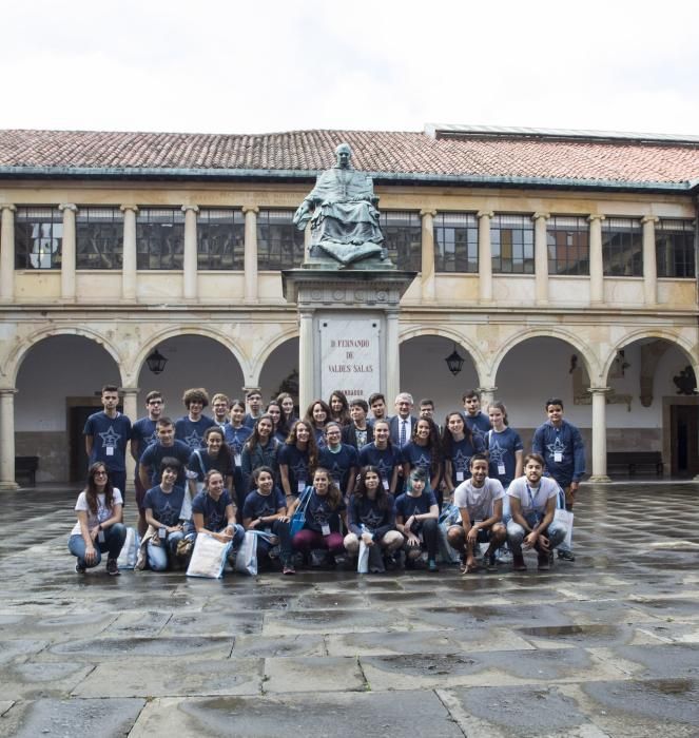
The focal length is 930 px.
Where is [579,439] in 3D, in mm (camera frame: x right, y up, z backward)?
(2133, -651, -8641)

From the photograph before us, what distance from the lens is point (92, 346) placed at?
82.6 ft

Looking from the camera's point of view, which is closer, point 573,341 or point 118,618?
point 118,618

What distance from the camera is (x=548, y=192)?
2388cm

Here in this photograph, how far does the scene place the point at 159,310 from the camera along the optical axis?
22922 mm

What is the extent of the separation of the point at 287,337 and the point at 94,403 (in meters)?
5.88

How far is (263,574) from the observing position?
7.49 m

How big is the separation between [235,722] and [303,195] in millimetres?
20452

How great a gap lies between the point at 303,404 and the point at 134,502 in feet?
21.6

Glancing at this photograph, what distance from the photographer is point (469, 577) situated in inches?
283

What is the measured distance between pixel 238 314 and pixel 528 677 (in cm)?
1939

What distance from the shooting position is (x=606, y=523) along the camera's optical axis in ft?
39.4

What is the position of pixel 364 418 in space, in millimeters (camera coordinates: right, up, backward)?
(135, -448, -8516)

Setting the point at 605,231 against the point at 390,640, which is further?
the point at 605,231

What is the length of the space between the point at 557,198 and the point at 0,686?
2175 centimetres

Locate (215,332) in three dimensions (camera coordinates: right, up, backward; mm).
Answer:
(-3317, 901, -23062)

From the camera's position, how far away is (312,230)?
11.8 metres

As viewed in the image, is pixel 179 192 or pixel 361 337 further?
pixel 179 192

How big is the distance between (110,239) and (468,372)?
33.2 feet

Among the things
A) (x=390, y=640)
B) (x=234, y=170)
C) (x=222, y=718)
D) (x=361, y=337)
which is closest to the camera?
(x=222, y=718)

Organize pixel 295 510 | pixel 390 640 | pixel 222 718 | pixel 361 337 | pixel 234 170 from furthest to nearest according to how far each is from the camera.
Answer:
pixel 234 170 > pixel 361 337 > pixel 295 510 > pixel 390 640 > pixel 222 718

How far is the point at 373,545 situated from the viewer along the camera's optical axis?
7.46m

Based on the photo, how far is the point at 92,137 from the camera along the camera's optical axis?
85.3 feet
